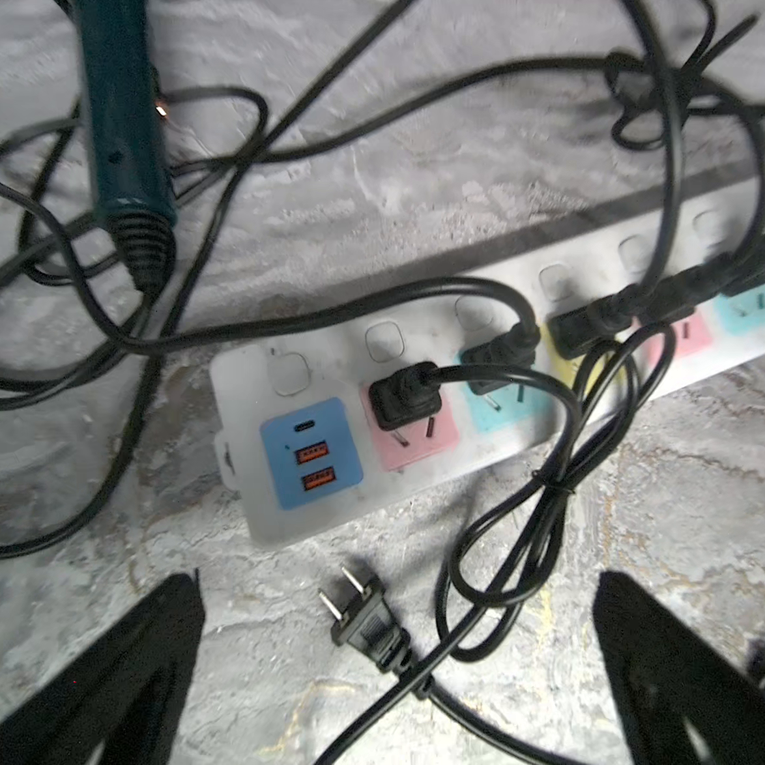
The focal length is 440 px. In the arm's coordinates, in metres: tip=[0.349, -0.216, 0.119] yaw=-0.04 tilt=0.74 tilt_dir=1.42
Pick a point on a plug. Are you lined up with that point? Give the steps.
Plug: pixel (368, 627)
Where the gripper would land, going straight down: (377, 537)
Gap right in the picture ≈ -0.004 m
Gap up in the picture ≈ -0.031 m
Picture right, in the arm's axes = (cos(yaw), sin(yaw)) = (cos(-0.04), sin(-0.04)) = (0.999, -0.040)
Picture up, in the arm's axes = (-sin(yaw), cos(yaw)) = (0.040, 0.999)
Move = gap right × picture right + gap up × picture up = -0.004 × (0.999, -0.040) + (-0.031) × (0.040, 0.999) = (-0.005, -0.031) m
Target = tip + move = (0.349, -0.216) + (-0.005, -0.031) = (0.344, -0.247) m
Length of the move = √((-0.005)² + (-0.031)²) = 0.031 m
Lined up (within 0.02 m)? 0.031 ≥ 0.02, so no
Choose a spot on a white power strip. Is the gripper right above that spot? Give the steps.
White power strip: pixel (312, 464)
Where the gripper would land, going straight down: (377, 537)
Gap right in the picture ≈ -0.027 m
Gap up in the picture ≈ 0.029 m
Picture right, in the arm's axes = (cos(yaw), sin(yaw)) = (cos(-0.04), sin(-0.04)) = (0.999, -0.040)
Picture up, in the arm's axes = (-sin(yaw), cos(yaw)) = (0.040, 0.999)
Move = gap right × picture right + gap up × picture up = -0.027 × (0.999, -0.040) + 0.029 × (0.040, 0.999) = (-0.026, 0.030) m
Target = tip + move = (0.349, -0.216) + (-0.026, 0.030) = (0.323, -0.186) m
Length of the move = √((-0.026)² + 0.030²) = 0.040 m
Lined up (within 0.02 m)? 0.040 ≥ 0.02, so no
